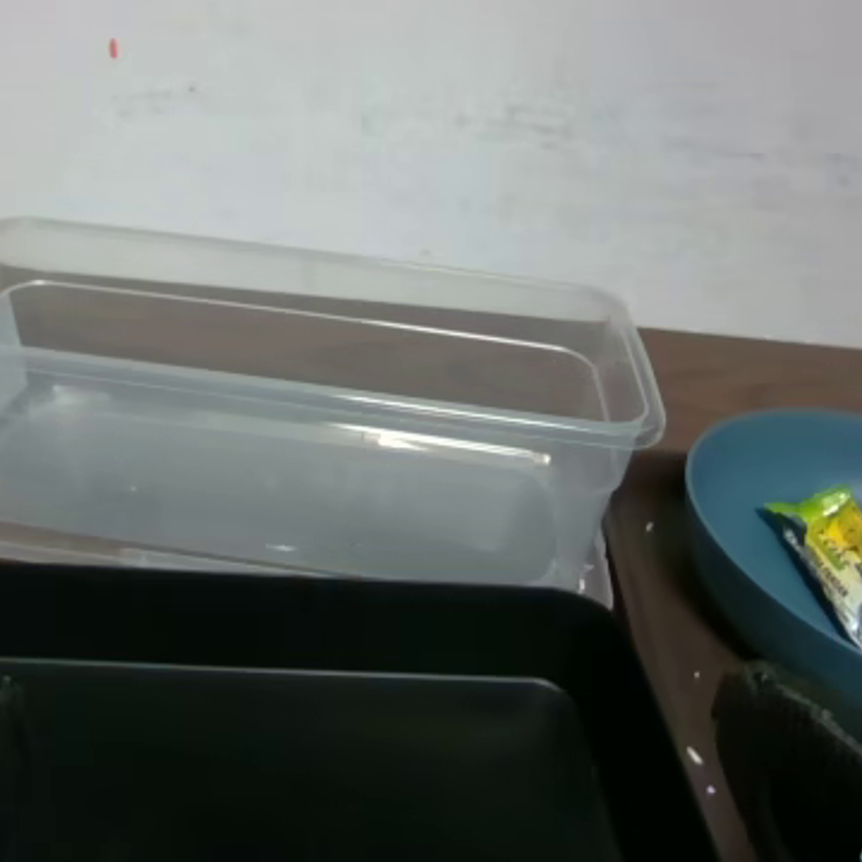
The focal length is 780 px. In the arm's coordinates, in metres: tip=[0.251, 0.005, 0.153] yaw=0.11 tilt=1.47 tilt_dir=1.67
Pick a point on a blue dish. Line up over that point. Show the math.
Blue dish: pixel (774, 456)
Spot straight below the gripper: below the image
Error right in the image ≈ 0.227 m
Error up in the image ≈ 0.274 m
Image right, in the arm's axes = (cos(yaw), sin(yaw)) = (cos(0.11), sin(0.11)) = (0.994, 0.110)
Image up, in the arm's axes = (-sin(yaw), cos(yaw)) = (-0.110, 0.994)
Move = error right × image right + error up × image up = 0.227 × (0.994, 0.110) + 0.274 × (-0.110, 0.994) = (0.195, 0.297) m
Goal = tip + move = (0.251, 0.005) + (0.195, 0.297) = (0.446, 0.302) m
Length of the move = √(0.195² + 0.297²) = 0.355 m
Lined up to begin with (within 0.02 m)? 0.355 ≥ 0.02, so no
